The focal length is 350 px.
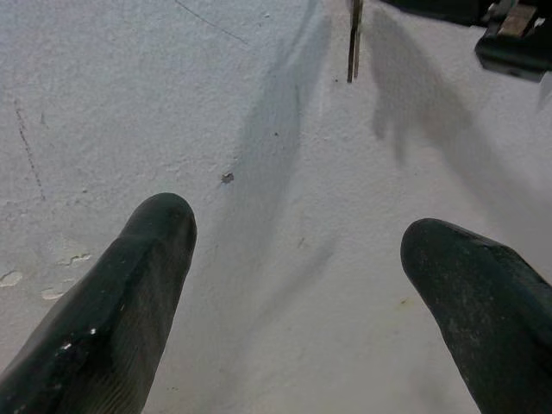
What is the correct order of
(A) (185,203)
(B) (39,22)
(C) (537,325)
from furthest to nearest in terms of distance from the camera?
(B) (39,22)
(A) (185,203)
(C) (537,325)

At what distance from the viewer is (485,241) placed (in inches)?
3.10

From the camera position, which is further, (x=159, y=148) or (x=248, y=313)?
(x=248, y=313)

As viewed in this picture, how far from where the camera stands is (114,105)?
0.17 meters

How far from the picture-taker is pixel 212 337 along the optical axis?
27.2 centimetres

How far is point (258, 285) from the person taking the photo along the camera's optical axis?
10.31 inches

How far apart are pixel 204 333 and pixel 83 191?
140 millimetres

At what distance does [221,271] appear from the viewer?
9.63 inches

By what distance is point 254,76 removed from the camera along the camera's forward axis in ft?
0.62

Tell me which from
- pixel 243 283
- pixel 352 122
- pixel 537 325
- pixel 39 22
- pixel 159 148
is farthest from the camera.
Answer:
pixel 243 283

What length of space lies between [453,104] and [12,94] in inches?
9.95

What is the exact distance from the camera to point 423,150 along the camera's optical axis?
0.25 meters

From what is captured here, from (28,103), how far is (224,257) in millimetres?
139

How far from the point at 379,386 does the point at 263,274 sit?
0.23 meters

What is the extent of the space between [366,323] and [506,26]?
0.852 feet

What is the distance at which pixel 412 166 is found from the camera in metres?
0.25

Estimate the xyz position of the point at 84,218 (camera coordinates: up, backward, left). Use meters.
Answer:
(-0.008, -0.197, 0.109)

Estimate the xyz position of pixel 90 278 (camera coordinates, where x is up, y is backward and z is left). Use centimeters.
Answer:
(-1.3, -6.4, 3.5)

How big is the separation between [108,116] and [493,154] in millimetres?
270

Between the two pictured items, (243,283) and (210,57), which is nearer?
(210,57)

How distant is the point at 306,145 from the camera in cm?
21.8

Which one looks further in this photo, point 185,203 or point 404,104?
point 404,104

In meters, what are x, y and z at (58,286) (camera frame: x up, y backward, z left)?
(-0.050, -0.212, 0.134)
